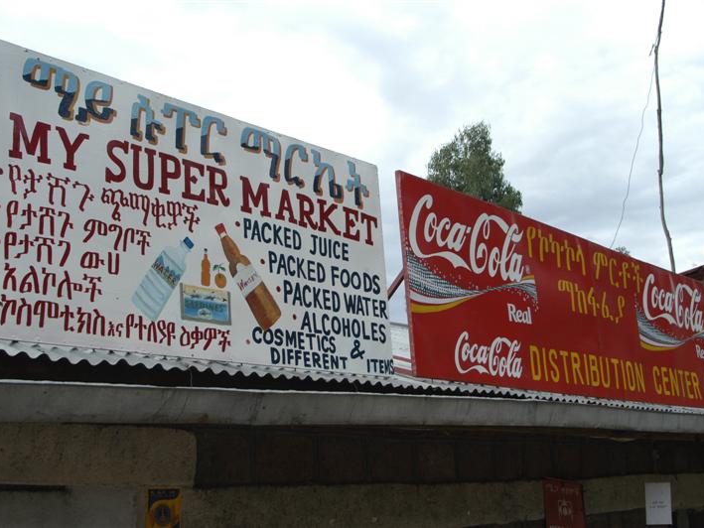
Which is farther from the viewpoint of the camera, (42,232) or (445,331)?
(445,331)

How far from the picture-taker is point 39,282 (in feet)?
13.0

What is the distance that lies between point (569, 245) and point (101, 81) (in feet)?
15.0

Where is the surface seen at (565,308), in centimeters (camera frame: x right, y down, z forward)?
(184, 38, 724)

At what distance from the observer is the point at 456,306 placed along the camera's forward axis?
6141 mm

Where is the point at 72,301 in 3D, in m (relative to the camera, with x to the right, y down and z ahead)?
(-1.36, 0.18, 4.06)

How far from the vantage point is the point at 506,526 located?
6.83m

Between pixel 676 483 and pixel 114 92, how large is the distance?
743cm

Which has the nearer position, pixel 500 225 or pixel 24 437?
pixel 24 437

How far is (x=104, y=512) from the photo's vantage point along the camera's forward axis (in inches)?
168

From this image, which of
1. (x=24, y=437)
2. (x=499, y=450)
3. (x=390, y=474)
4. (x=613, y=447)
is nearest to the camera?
(x=24, y=437)

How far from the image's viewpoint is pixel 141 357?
4.17m

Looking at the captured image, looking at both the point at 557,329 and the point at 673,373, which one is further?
the point at 673,373

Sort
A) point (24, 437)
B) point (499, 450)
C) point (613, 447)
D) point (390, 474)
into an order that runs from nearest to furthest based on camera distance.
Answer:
point (24, 437), point (390, 474), point (499, 450), point (613, 447)

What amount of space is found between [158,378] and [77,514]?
0.79 m

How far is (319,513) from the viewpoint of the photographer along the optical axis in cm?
527

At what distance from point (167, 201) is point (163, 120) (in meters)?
0.51

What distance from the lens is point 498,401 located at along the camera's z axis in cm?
536

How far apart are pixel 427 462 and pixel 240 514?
1804 mm

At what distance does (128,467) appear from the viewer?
14.4ft

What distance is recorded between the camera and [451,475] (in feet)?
21.0

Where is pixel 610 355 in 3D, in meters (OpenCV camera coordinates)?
(2.34, 0.83, 7.62)

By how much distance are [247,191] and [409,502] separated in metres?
2.51
